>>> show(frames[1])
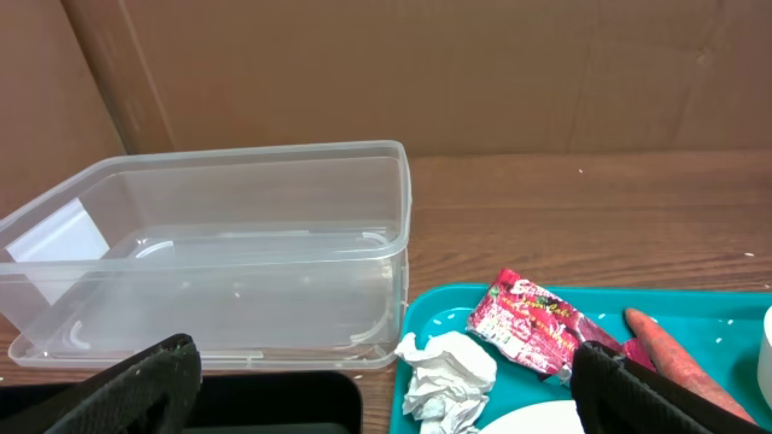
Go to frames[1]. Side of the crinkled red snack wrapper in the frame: right.
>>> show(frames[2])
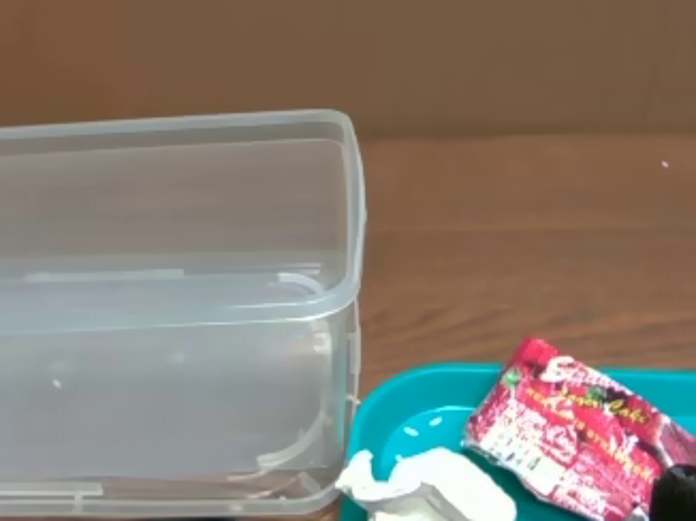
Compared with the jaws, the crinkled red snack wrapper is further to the right in the image.
